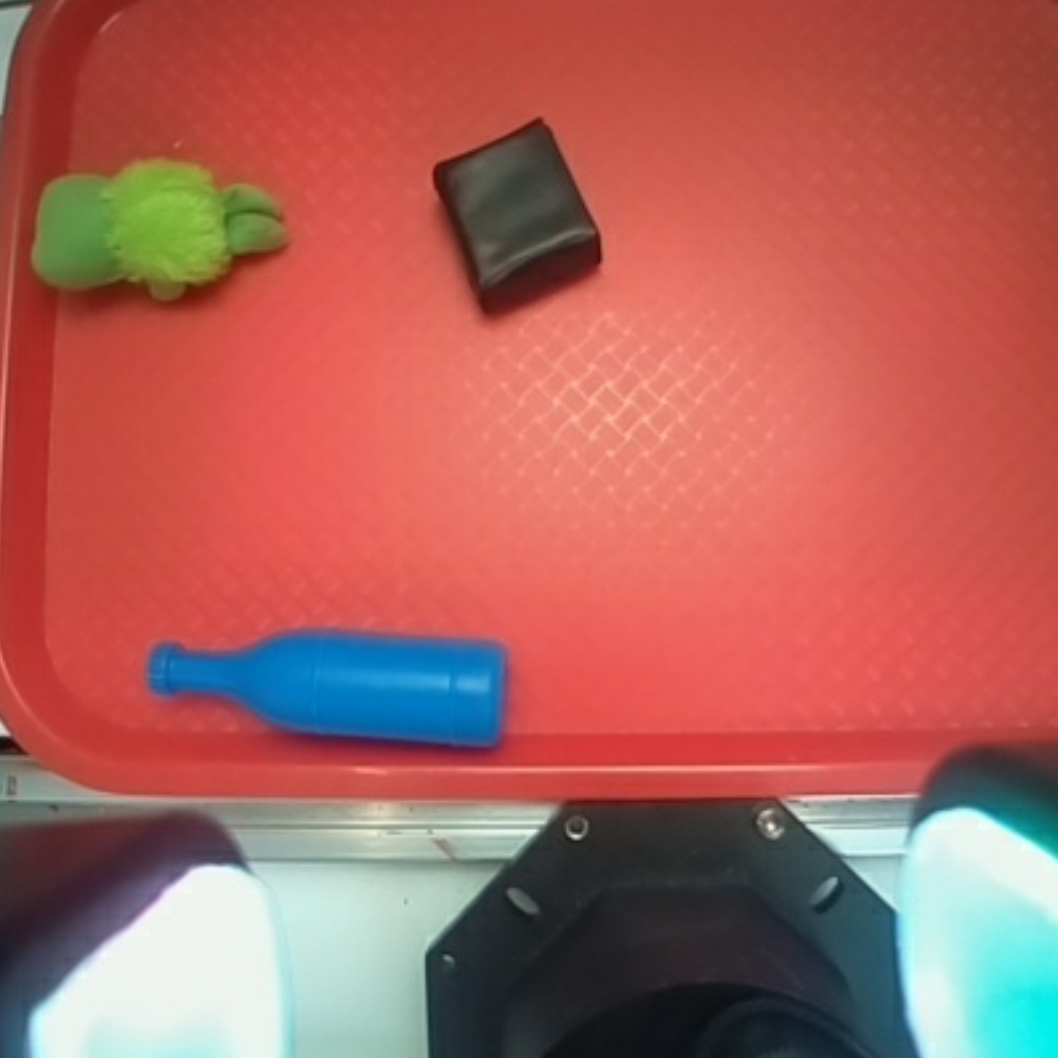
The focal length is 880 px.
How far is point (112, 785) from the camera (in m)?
0.268
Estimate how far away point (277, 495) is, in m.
0.283
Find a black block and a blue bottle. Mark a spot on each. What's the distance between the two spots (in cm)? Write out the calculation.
Black block: at (519, 211), depth: about 26.4 cm
Blue bottle: at (336, 692), depth: about 25.7 cm
Offset across the image: about 15.4 cm
Depth offset = 26.4 - 25.7 = 0.7 cm
Distance = sqrt(offset across the image^2 + depth offset^2) = sqrt(15.4^2 + 0.7^2) = 15.4 cm
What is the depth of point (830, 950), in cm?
26.0
